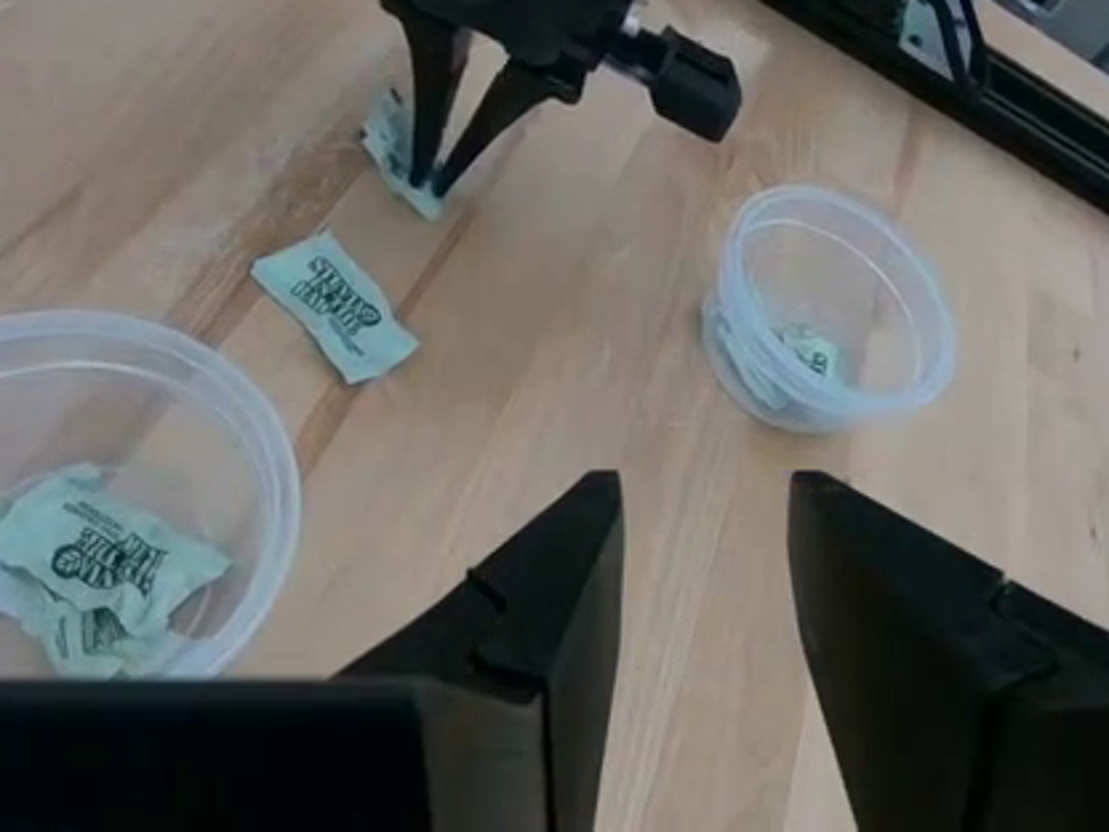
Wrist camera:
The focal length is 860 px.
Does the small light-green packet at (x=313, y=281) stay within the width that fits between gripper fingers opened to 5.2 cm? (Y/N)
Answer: Y
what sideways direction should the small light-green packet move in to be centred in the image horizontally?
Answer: right
